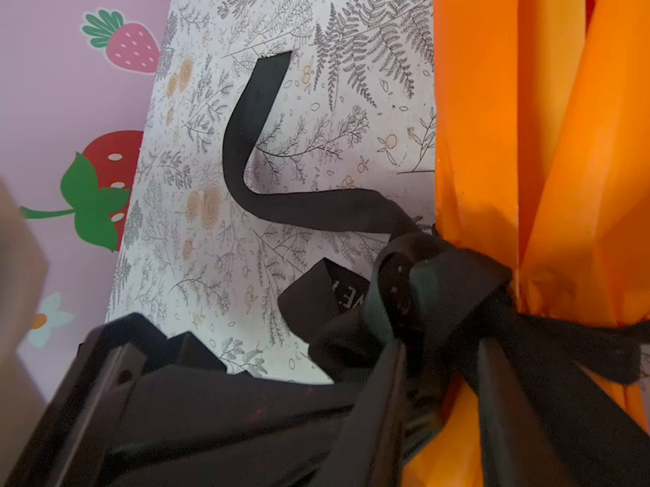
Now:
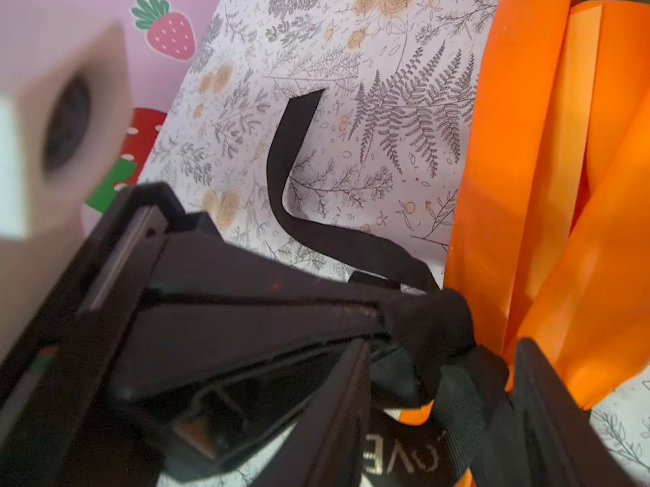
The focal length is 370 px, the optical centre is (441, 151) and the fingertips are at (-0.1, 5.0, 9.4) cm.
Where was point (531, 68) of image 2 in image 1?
out of view
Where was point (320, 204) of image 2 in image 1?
[297, 170]
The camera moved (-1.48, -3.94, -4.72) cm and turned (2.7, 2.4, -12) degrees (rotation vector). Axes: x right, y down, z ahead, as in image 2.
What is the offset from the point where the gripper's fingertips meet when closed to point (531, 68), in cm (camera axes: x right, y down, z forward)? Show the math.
Same point in image 1: out of view, so can't triangulate
Depth ≈ 17.5 cm
Right of the camera ≈ 4.3 cm
Down from the camera ≈ -3.7 cm
Offset = (right, down, depth) - fingertips = (4.3, -3.7, 17.5) - (-0.1, 5.0, 9.4) = (4.4, -8.7, 8.1) cm
Is that point where the fingertips would close? no
